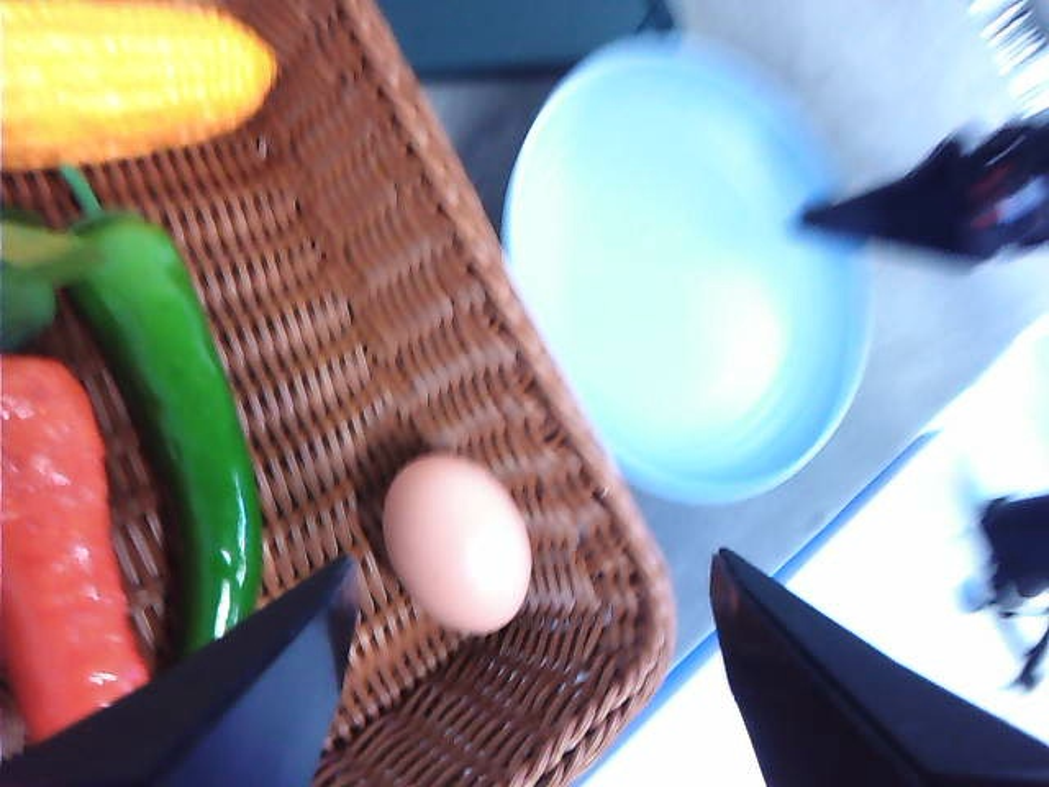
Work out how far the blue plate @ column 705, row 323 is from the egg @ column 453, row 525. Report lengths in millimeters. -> 215mm
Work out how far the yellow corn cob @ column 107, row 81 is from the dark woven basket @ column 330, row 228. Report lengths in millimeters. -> 81mm
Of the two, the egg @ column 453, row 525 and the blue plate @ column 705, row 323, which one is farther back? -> The blue plate
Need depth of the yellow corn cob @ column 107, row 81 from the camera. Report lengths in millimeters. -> 204mm
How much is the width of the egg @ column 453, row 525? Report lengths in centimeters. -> 4.2cm
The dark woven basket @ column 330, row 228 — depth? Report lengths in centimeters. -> 26.7cm
